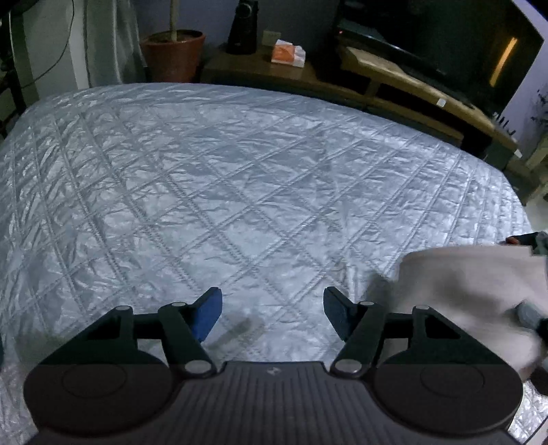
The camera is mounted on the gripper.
Query: What is the distance between the camera and the plant pot seen at (x=172, y=54)? Reply in plain English.
Result: 654 millimetres, roughly.
Query: For this image, determine the depth of pixel (x=111, y=170). Reply in plain English.
Result: 263 millimetres.
Query: quick q: pixel (x=86, y=318) farther from cam than the low wooden shelf seen at (x=393, y=78)?
Result: no
Query: In this picture, how far from the camera is pixel (x=326, y=168)? Reply in plain English.
Result: I'd estimate 324 millimetres.
Query: So is pixel (x=308, y=124) further from the camera than 240 millimetres, would you say?
Result: yes
Query: What's the distance from my viewpoint to pixel (x=337, y=52)? Reply in plain English.
Result: About 762 millimetres.
